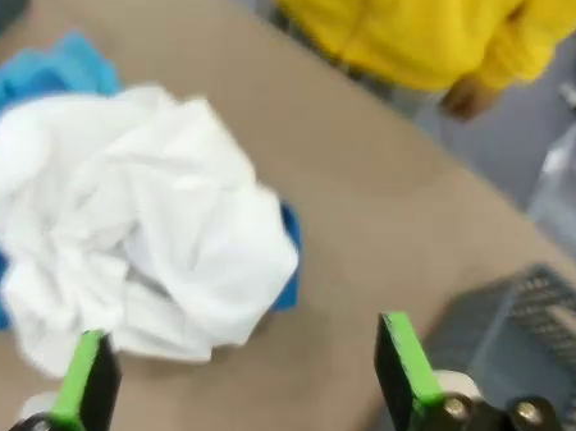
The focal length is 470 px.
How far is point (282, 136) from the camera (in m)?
0.457
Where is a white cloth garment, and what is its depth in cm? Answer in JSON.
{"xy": [131, 218], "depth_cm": 33.0}
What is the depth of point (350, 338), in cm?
41.1
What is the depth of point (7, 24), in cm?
46.1
